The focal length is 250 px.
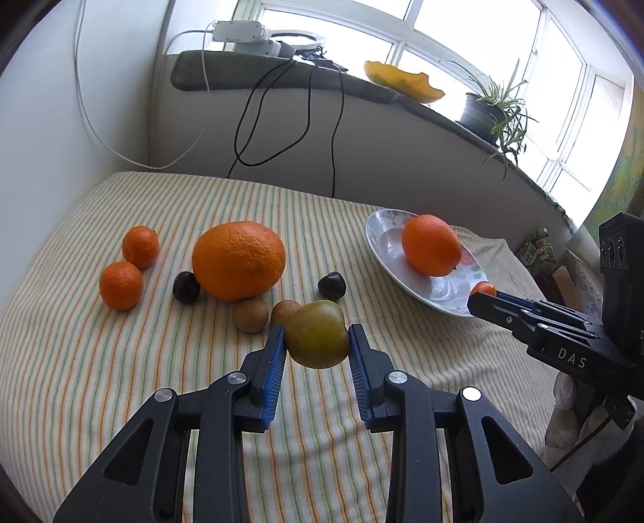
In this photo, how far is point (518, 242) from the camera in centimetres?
69.7

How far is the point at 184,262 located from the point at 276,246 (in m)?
0.097

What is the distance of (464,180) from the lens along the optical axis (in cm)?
51.7

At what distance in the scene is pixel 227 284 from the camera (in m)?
0.160

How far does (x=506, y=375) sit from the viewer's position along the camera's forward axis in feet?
0.650

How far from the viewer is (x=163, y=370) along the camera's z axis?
0.431 feet

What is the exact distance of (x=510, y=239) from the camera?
681 mm

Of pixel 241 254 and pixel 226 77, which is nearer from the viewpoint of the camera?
pixel 241 254

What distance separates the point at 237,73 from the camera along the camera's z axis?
0.320 meters

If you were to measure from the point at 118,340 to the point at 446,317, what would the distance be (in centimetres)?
31.0

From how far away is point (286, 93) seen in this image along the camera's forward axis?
358 millimetres

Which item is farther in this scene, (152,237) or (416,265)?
(416,265)

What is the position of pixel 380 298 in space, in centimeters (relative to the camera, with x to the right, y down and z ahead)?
(6.3, 3.1, 24.1)

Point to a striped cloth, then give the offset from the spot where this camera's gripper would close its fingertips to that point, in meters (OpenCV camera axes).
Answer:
[121, 382], offset (-0.131, 0.042, -0.018)

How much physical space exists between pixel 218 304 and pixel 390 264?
183mm

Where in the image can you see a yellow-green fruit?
(318, 334)

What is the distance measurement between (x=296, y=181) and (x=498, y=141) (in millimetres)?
572

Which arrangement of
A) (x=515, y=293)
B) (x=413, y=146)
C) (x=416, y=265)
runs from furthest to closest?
(x=413, y=146) > (x=515, y=293) > (x=416, y=265)

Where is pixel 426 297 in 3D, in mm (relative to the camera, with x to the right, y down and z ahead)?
(118, 32, 250)
